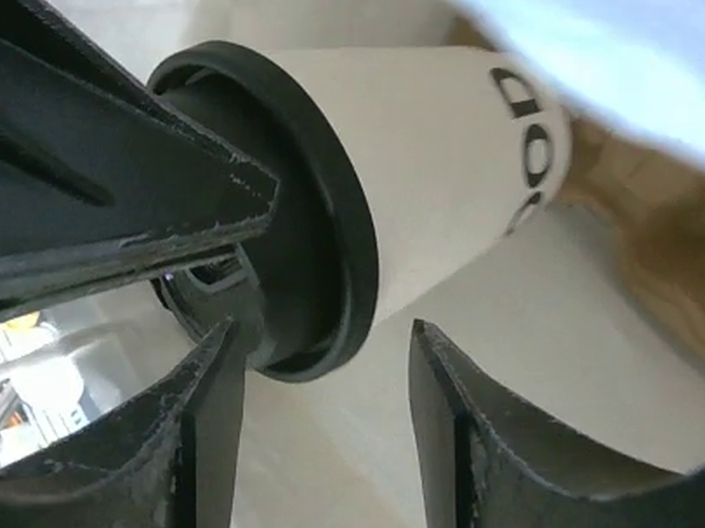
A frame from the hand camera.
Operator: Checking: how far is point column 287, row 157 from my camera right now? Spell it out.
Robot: Fifteen centimetres
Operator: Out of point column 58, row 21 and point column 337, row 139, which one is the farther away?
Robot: Point column 337, row 139
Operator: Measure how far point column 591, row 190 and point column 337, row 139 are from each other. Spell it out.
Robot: Nineteen centimetres
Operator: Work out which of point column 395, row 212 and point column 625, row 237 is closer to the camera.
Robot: Point column 395, row 212
